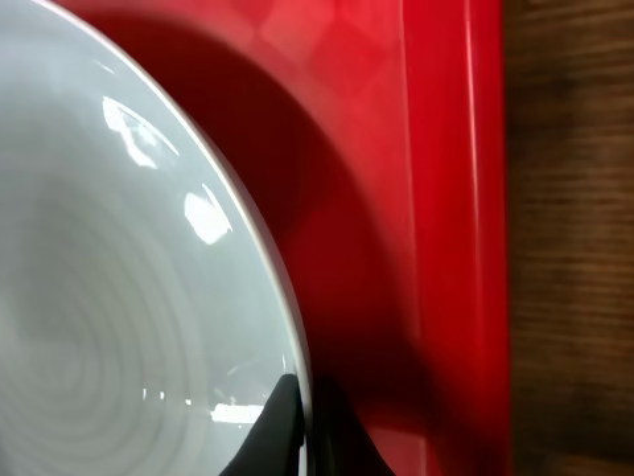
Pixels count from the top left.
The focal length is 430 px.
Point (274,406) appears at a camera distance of 7.4 centimeters.
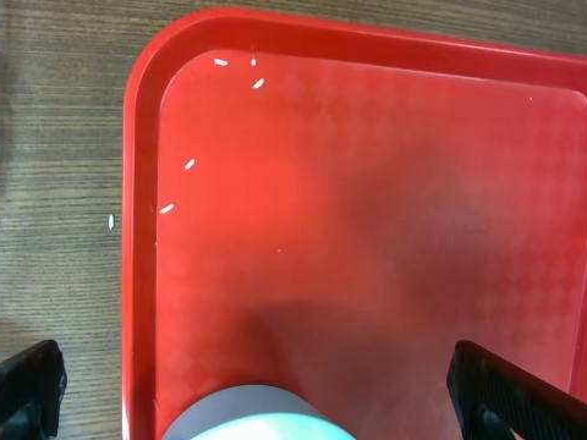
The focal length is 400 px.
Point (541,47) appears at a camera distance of 24.6 centimeters.
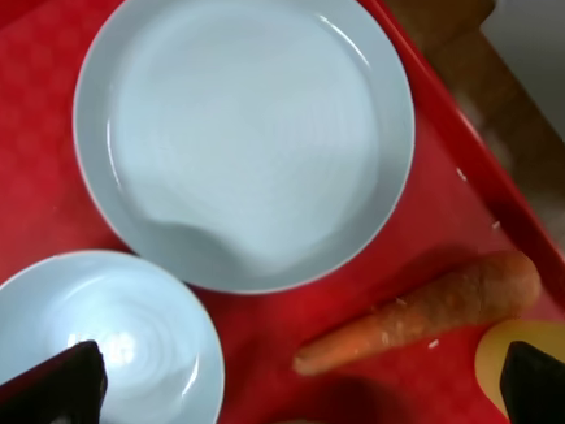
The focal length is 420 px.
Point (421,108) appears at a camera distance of 25.8 centimeters.
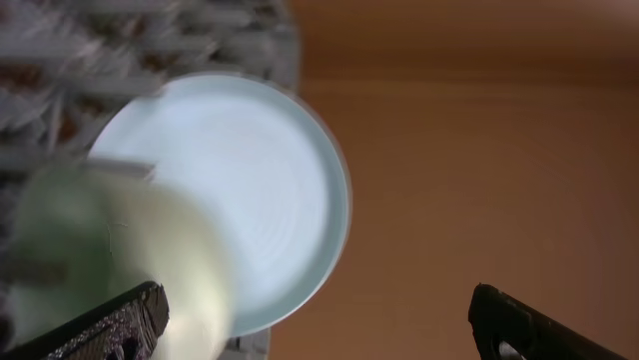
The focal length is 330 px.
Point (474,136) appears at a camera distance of 55.2 centimeters.
